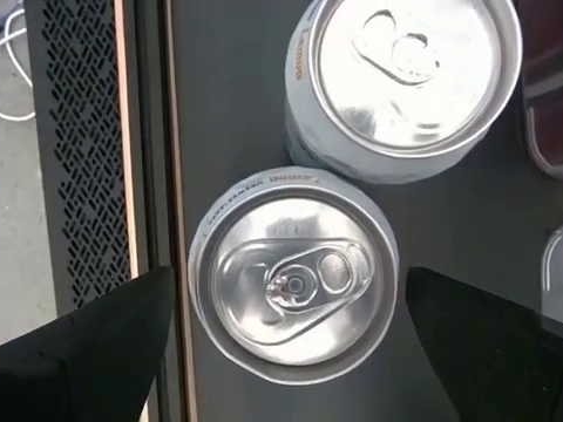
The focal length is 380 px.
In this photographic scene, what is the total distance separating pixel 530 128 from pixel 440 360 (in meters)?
0.183

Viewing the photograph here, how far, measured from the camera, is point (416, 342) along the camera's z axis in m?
0.223

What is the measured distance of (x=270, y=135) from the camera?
21.9 cm

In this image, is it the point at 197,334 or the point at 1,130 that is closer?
the point at 197,334

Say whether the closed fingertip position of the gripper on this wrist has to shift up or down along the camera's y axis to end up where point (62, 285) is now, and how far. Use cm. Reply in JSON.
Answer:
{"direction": "down", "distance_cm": 7.6}

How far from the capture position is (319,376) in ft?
0.322

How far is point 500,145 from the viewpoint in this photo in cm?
21.8

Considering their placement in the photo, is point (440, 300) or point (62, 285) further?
point (62, 285)

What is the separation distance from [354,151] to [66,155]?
470 mm

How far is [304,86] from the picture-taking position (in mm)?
99

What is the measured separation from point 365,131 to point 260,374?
0.068 meters

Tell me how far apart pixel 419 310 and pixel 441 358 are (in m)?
0.013

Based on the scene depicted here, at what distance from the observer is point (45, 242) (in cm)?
102.4

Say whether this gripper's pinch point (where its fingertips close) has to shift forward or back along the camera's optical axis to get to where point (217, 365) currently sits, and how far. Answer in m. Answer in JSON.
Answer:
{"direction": "forward", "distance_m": 0.114}

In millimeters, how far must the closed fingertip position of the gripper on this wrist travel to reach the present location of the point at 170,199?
122

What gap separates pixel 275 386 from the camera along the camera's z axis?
224 millimetres

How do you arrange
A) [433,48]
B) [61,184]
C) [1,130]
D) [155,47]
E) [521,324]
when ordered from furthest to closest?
[1,130], [61,184], [155,47], [433,48], [521,324]

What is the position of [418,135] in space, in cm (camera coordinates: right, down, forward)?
(3.5, -1.9, 9.8)

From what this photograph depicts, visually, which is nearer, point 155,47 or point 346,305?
point 346,305

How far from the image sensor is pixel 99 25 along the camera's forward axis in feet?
1.499

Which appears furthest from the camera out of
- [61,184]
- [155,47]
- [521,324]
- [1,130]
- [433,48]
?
[1,130]

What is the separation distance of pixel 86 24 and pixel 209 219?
0.485 meters

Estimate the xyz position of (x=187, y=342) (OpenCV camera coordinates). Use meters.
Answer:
(-0.056, 0.078, 0.220)

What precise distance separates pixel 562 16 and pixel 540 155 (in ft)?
0.250

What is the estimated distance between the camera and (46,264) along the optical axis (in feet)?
3.366

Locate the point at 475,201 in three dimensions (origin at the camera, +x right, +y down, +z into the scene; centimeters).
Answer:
(11.0, -0.6, 21.9)

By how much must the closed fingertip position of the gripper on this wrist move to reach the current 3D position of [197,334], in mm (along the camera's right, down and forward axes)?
(-55, 53, 113)
